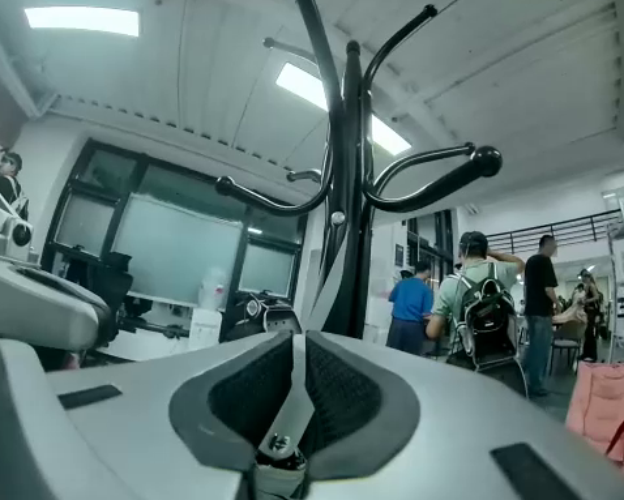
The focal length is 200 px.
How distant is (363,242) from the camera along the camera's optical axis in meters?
0.180

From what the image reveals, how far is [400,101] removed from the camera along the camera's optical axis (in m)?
1.190

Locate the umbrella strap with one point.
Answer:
(317, 291)

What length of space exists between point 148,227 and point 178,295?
96.8 cm

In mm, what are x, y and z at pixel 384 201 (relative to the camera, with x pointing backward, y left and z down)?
(-161, -62, -41)

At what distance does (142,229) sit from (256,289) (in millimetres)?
1768

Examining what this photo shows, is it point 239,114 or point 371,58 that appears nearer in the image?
point 371,58

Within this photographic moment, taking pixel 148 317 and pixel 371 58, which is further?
pixel 148 317

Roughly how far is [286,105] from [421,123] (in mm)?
1223

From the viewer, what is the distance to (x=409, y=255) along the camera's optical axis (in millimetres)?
4634

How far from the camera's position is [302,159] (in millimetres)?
2416

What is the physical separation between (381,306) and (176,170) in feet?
11.723

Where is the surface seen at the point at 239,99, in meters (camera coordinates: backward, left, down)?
(-1.520, 0.688, -1.448)

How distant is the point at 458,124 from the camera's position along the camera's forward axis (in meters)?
1.420

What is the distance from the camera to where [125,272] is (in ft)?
4.818

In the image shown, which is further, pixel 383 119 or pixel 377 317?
pixel 377 317

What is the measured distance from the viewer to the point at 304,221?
330.6cm

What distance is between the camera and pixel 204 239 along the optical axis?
244.7 centimetres
